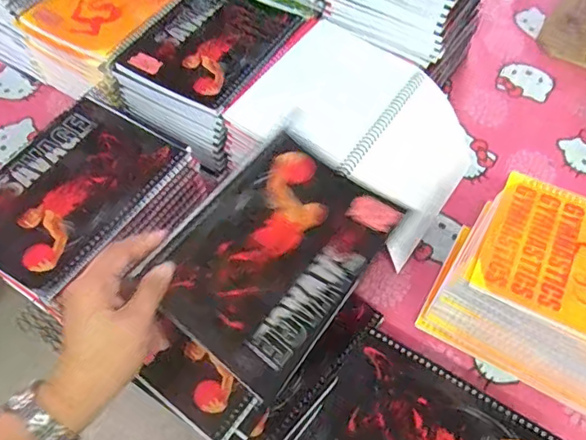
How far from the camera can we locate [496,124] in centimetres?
71.7

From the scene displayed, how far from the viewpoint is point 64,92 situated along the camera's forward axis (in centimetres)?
69.9

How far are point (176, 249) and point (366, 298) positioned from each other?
23.8 centimetres

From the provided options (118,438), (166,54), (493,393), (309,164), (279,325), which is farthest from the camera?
(118,438)

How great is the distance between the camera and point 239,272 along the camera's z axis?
440 millimetres

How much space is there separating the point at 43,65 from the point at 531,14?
0.747 m

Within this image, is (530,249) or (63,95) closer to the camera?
(530,249)

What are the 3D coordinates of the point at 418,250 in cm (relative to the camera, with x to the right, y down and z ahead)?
(14.9, 3.6, 61.2)

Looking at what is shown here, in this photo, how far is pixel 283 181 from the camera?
1.527ft

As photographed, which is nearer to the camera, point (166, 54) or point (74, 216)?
point (74, 216)

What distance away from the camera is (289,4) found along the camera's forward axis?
68.6cm

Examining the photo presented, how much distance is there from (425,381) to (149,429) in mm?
857

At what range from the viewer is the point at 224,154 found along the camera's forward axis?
0.635 m

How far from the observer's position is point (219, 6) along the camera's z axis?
674 millimetres

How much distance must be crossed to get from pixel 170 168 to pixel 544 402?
44.5 cm

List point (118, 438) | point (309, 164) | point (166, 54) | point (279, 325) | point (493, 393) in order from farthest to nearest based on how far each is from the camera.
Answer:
1. point (118, 438)
2. point (166, 54)
3. point (493, 393)
4. point (309, 164)
5. point (279, 325)

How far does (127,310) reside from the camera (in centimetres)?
38.0

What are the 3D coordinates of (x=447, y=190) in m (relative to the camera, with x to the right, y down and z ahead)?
(0.193, -0.036, 0.645)

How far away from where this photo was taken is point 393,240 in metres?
0.599

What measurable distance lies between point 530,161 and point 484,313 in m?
0.284

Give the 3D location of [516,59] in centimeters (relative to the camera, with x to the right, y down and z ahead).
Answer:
(33.7, -24.2, 78.2)

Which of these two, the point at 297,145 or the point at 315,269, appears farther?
the point at 297,145

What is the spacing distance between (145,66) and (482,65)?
0.491 meters
